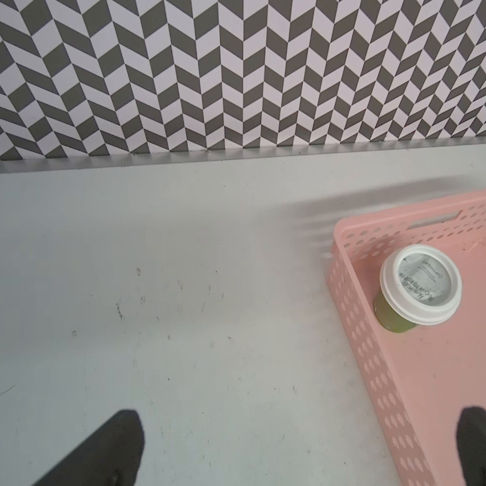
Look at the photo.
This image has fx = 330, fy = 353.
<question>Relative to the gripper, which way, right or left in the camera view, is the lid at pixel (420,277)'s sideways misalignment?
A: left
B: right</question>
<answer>B</answer>
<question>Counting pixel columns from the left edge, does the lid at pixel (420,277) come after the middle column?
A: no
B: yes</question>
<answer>B</answer>
